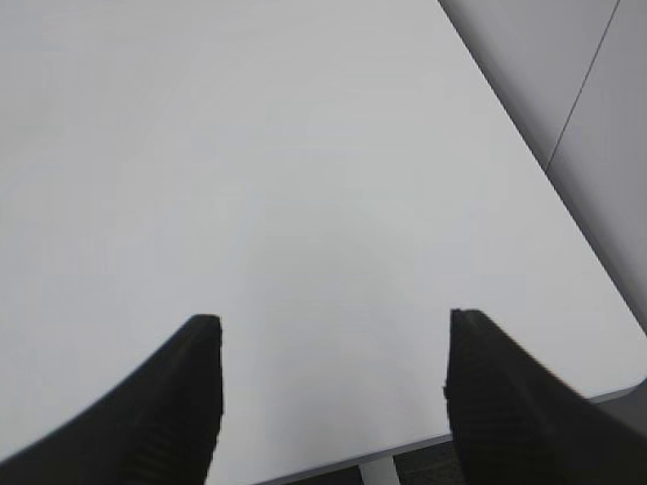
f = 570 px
Is point 455,91 farther from the camera than point 589,450, or is it the other way around?

point 455,91

Guess how far point 473,136 is from the lens. I need it in cm. Round it.

48 centimeters

Report the depth value at point 85,466. I need it in cm. Round it.

7 centimeters

How long would a straight line from point 422,351 to point 249,49 be in cm? Round it.

34 centimeters

So how far away from us is point 422,351 in this picture in cm? Round it.

36 centimeters

